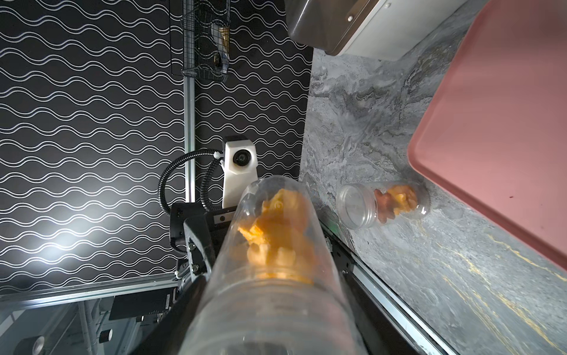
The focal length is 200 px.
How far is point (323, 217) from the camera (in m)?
0.594
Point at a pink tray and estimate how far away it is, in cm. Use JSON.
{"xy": [487, 147], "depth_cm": 24.1}
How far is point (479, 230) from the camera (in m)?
0.251
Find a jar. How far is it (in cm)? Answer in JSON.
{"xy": [371, 203], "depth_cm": 27.8}
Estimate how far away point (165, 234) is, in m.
0.695
